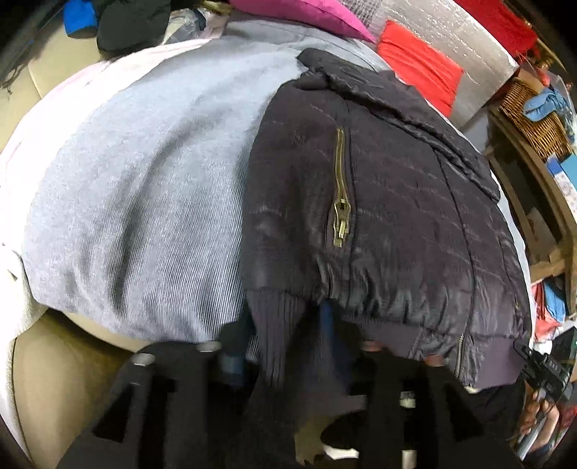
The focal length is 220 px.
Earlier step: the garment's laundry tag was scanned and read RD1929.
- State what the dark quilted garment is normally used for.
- Wearing to keep warm
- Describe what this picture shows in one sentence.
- A dark quilted jacket with brass-coloured zips lies spread over grey fabric, with the blurred dark gripper at the bottom edge and colourful items in the background.
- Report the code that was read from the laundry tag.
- The laundry tag's code was RD1929.
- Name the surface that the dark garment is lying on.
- Grey fabric
- In this picture, how far from the camera is the brass pocket zip at (342, 210)? A rough figure will do.
- 15 cm.
